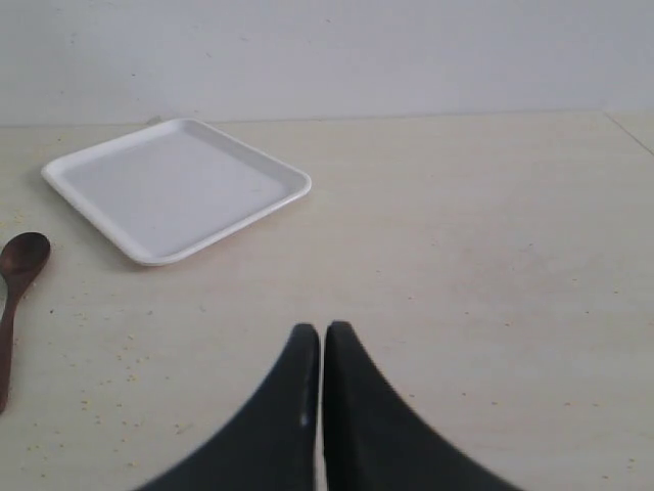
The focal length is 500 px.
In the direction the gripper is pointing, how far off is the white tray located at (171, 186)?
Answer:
16.3 inches
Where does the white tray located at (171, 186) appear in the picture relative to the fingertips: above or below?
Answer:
above
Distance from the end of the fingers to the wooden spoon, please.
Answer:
15.8 inches
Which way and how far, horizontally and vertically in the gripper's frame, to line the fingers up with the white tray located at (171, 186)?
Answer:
6.2 inches left, then 3.0 inches down
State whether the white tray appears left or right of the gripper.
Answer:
left
